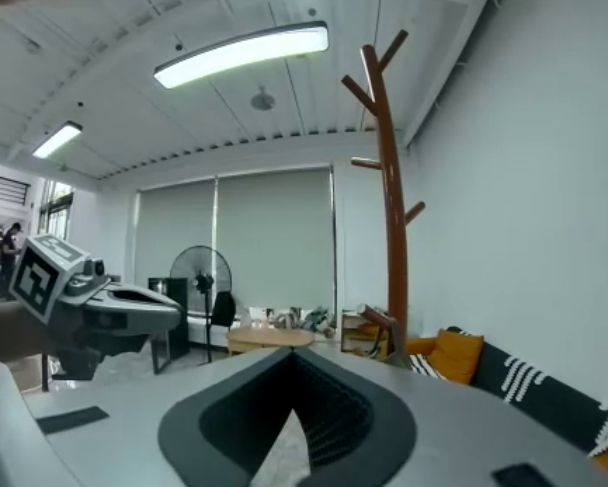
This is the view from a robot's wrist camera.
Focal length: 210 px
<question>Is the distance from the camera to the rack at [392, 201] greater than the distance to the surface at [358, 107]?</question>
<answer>No</answer>
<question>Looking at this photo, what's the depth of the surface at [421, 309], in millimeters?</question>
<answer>I'd estimate 2166 millimeters.</answer>
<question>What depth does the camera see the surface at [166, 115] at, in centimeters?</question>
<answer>It's roughly 188.1 centimeters from the lens.</answer>
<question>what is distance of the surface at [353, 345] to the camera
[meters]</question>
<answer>Roughly 2.163 meters from the viewpoint.</answer>
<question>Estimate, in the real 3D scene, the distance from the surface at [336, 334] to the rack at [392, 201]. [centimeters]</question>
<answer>232.1 centimeters or so.</answer>
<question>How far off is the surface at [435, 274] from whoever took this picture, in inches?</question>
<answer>Around 77.8 inches.</answer>
